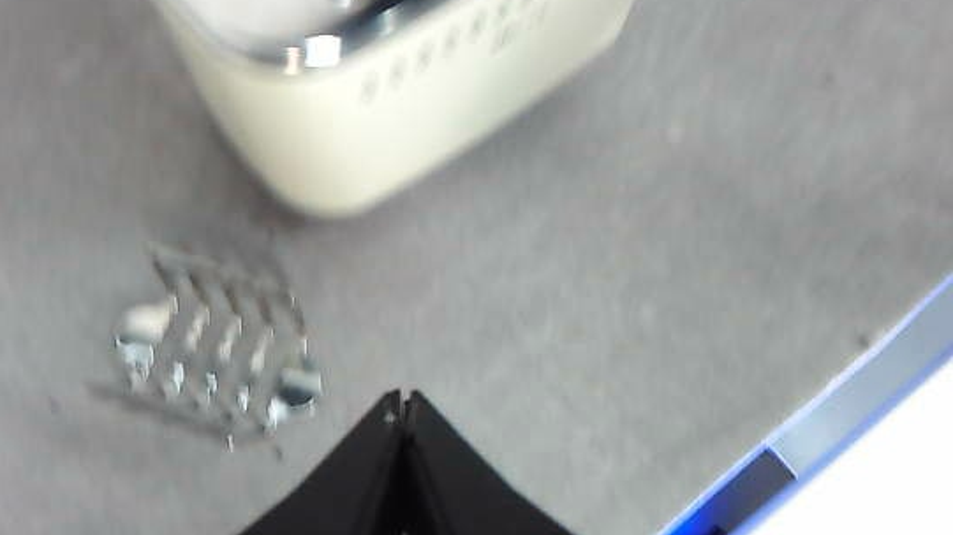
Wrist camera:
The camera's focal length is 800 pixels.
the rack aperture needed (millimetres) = 118
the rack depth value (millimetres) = 439
